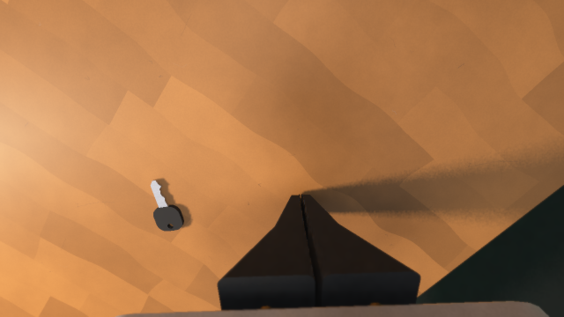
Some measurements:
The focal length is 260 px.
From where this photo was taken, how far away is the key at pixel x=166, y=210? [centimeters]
About 17.0cm
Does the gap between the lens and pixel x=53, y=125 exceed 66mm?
Yes
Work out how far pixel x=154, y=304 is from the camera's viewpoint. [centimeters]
About 20.2cm
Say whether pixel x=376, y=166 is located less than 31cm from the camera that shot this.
Yes
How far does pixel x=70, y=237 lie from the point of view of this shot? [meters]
About 0.184m
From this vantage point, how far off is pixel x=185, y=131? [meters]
About 0.154m
